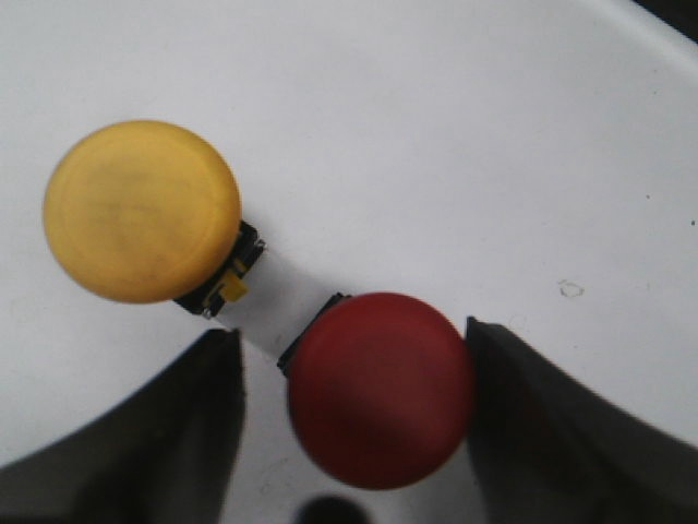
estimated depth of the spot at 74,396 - 169 millimetres
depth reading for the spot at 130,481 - 69 millimetres
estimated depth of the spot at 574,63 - 212 millimetres
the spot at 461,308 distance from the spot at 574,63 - 107 millimetres
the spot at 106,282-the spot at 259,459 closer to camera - the spot at 106,282
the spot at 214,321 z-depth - 178 millimetres
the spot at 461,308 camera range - 188 millimetres
